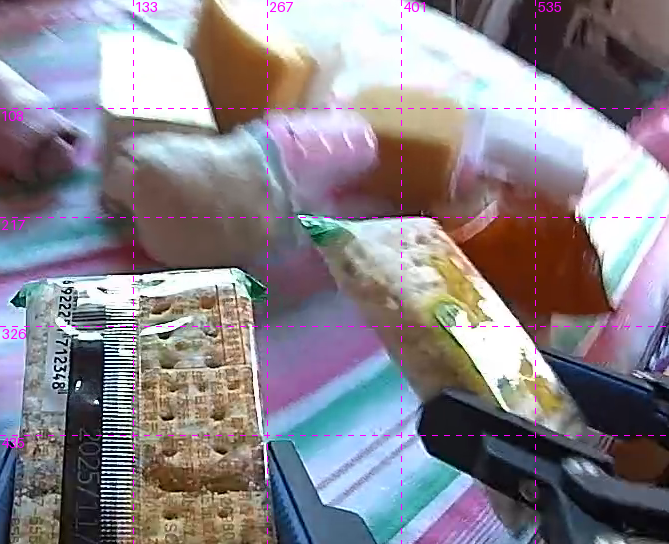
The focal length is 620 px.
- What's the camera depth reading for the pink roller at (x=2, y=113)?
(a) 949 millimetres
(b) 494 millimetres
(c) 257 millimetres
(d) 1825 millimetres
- (c) 257 millimetres
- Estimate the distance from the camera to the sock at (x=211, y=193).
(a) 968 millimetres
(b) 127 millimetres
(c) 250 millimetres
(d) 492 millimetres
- (c) 250 millimetres
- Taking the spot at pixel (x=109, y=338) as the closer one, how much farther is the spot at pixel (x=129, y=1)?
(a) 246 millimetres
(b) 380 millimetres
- (b) 380 millimetres
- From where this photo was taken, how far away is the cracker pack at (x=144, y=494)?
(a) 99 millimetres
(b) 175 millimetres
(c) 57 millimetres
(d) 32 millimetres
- (a) 99 millimetres
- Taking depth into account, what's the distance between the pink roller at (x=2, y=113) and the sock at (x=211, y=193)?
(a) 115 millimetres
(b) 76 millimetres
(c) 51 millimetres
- (a) 115 millimetres
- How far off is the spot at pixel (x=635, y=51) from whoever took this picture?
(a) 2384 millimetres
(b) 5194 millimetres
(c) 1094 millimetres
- (a) 2384 millimetres
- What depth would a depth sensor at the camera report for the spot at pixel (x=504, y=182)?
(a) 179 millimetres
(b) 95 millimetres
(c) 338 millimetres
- (c) 338 millimetres
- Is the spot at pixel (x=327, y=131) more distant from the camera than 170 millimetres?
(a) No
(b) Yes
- (b) Yes
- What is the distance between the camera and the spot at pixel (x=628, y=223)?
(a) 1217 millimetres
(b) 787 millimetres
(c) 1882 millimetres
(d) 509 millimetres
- (d) 509 millimetres
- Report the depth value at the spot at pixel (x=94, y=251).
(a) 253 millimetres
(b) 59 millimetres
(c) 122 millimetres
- (a) 253 millimetres
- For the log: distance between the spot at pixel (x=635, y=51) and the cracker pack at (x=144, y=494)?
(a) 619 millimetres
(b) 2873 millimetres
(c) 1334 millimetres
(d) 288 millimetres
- (b) 2873 millimetres
